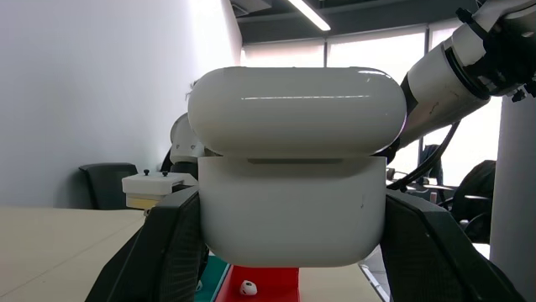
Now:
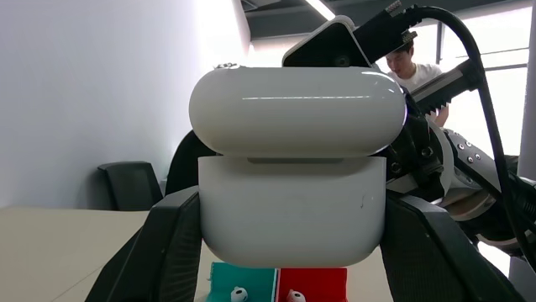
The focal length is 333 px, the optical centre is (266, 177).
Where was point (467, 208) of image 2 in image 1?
hidden
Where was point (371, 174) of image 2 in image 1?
moved
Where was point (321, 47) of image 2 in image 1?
moved
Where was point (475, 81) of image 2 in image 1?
moved
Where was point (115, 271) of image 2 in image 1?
on the gripper
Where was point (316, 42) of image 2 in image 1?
moved
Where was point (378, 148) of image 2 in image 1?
on the gripper
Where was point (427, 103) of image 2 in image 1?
moved
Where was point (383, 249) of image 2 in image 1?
on the gripper
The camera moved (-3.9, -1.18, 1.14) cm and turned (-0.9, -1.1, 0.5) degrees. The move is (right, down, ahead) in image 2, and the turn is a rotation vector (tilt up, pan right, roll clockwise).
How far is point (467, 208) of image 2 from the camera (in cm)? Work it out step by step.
In image 1: hidden, so can't triangulate
Depth by eye ~ 25.6 cm
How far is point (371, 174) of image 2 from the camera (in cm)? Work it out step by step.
In image 1: it moved, so can't triangulate
Depth by eye ~ 8.5 cm
